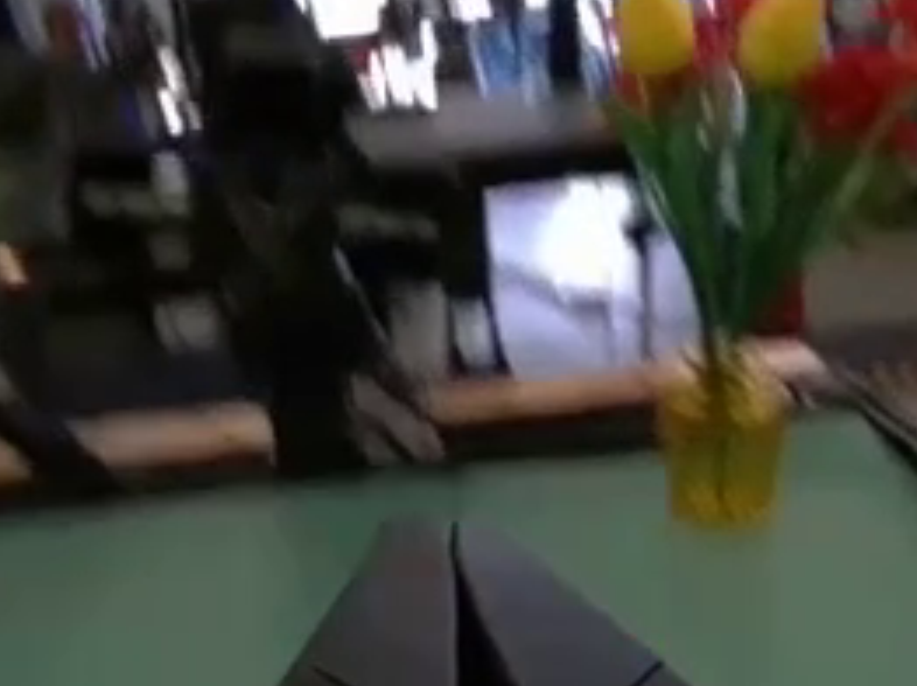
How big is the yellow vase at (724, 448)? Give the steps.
Real size ≈ 9.8 cm
Edge pixels: (724, 355), (724, 526)
Size in pixels = 526 − 355 = 171 px
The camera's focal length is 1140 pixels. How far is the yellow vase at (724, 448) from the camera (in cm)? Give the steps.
Depth = focal length × real size ÷ size in pixels = 1140 × 9.8 ÷ 171 = 65.3 cm
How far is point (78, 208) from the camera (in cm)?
54.7
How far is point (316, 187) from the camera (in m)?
0.54
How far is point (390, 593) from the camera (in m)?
0.09
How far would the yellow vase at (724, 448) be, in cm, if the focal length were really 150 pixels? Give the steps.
Depth = focal length × real size ÷ size in pixels = 150 × 9.8 ÷ 171 = 8.6 cm
